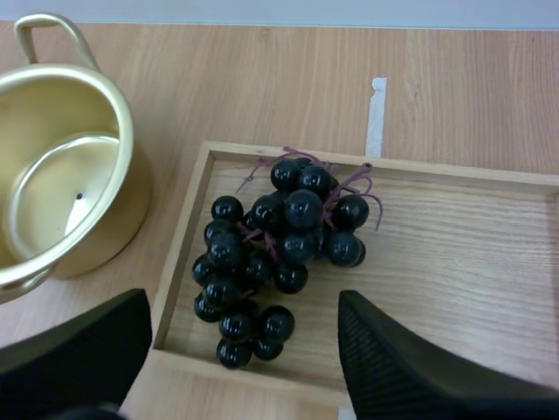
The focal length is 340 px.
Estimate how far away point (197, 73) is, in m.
0.316
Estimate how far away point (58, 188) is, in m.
0.285
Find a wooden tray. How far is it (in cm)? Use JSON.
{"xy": [460, 264], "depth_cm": 21.8}
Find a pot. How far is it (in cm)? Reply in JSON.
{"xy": [74, 171], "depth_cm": 28.9}
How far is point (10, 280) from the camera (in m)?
0.182
